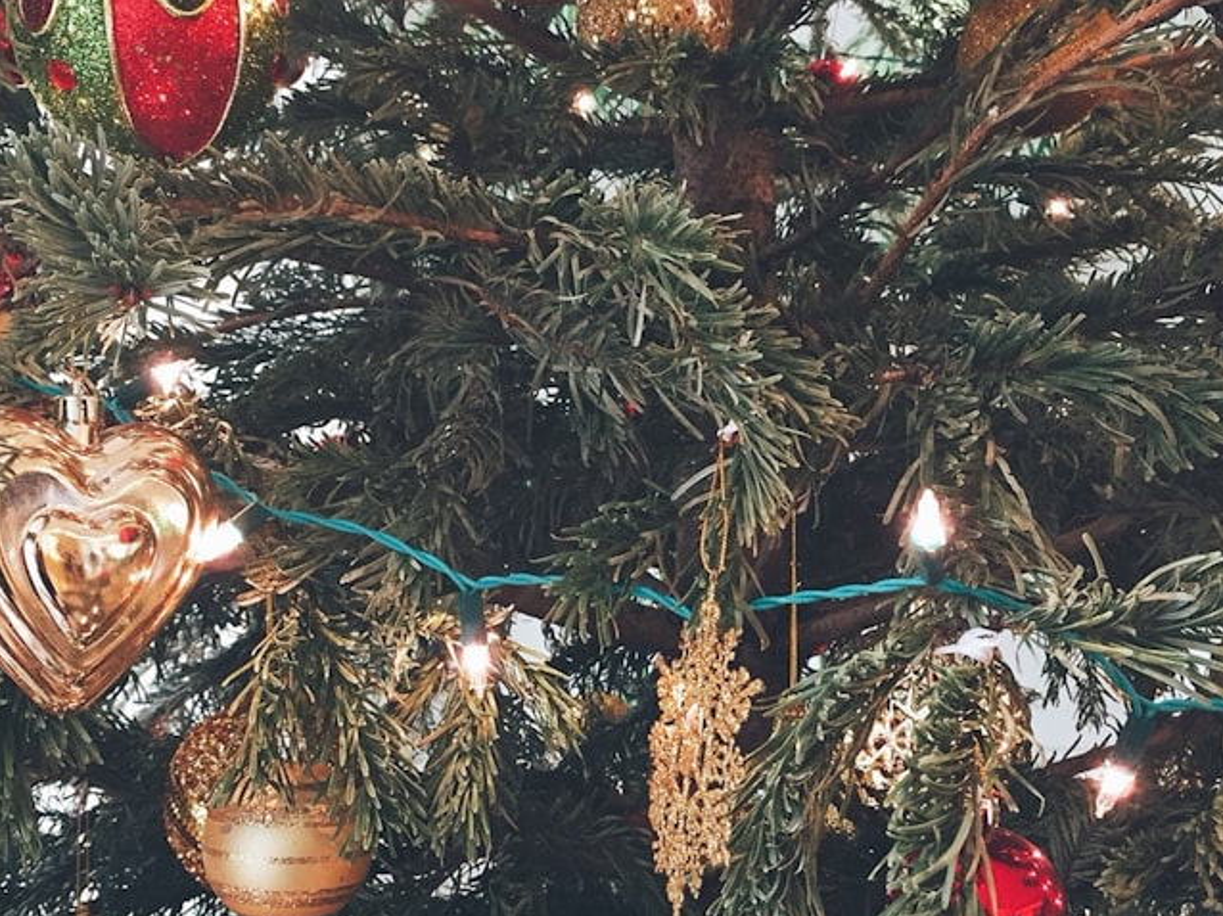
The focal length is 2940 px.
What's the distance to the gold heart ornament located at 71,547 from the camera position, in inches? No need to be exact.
about 30 in
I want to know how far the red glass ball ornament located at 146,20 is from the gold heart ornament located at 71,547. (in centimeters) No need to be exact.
about 14 cm
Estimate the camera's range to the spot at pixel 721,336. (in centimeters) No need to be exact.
about 79 cm
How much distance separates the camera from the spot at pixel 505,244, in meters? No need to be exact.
about 0.85 m
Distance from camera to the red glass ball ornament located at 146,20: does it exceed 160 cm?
no
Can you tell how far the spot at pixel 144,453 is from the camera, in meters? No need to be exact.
about 0.77 m
